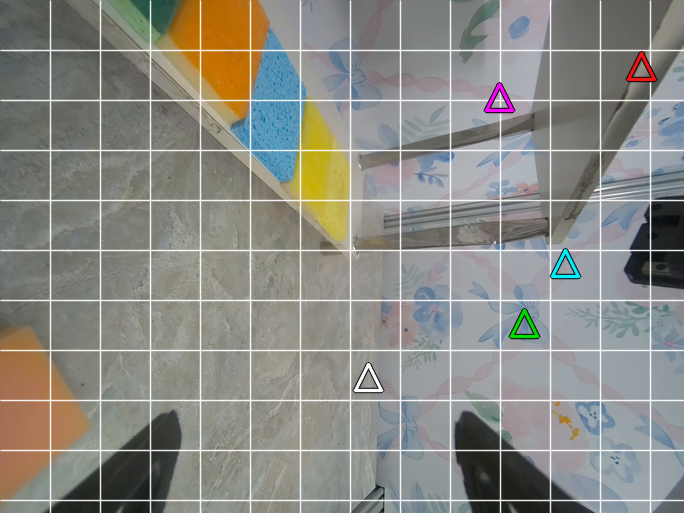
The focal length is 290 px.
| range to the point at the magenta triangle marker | 58.2 cm |
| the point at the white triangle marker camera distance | 71.5 cm |
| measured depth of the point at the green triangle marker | 77.4 cm |
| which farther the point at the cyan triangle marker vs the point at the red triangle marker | the point at the cyan triangle marker |
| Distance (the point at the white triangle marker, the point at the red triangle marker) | 66.6 cm |
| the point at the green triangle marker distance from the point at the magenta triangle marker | 51.0 cm |
